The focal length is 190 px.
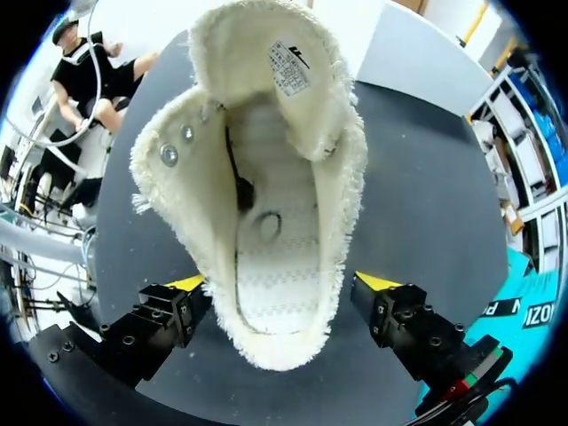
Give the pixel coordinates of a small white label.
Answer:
(292,67)

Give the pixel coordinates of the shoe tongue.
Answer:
(267, 36)

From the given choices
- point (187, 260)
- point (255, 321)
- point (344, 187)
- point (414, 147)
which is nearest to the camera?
point (344, 187)

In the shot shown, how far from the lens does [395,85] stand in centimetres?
21.2

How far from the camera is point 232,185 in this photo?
14.1cm

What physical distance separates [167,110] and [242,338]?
12.5cm

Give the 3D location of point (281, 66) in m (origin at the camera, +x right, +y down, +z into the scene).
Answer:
(-0.001, -0.073, 0.075)

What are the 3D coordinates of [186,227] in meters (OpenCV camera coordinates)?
(-0.043, 0.008, 0.076)

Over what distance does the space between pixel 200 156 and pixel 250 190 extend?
2.43 inches

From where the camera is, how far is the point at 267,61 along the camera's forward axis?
0.080 metres

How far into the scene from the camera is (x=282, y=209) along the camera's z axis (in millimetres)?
146

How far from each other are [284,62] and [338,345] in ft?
0.662

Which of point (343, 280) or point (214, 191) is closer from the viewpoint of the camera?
point (214, 191)

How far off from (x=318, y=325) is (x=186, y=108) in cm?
13.4

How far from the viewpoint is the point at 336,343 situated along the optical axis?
127 millimetres

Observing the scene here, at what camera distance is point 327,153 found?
2.88 inches

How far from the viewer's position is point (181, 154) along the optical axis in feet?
0.259

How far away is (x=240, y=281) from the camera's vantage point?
0.129m

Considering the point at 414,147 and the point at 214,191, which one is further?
the point at 414,147
